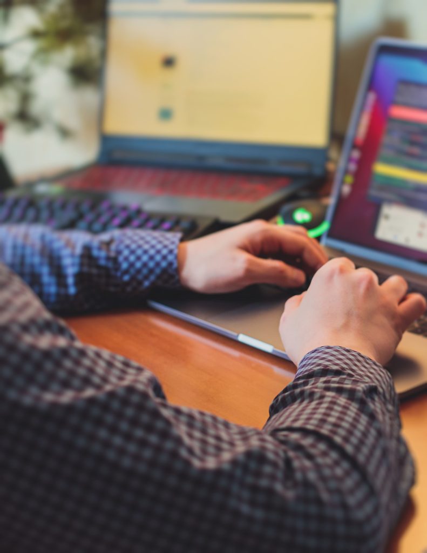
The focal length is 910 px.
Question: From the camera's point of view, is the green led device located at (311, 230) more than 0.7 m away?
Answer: Yes.

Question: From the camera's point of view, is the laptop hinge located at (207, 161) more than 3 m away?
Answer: No.

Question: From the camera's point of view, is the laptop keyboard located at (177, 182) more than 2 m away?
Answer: No.

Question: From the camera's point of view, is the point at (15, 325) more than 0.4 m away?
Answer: Yes.

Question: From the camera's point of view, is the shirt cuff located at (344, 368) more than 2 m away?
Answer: No.

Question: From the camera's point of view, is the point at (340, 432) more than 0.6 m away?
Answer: Yes.

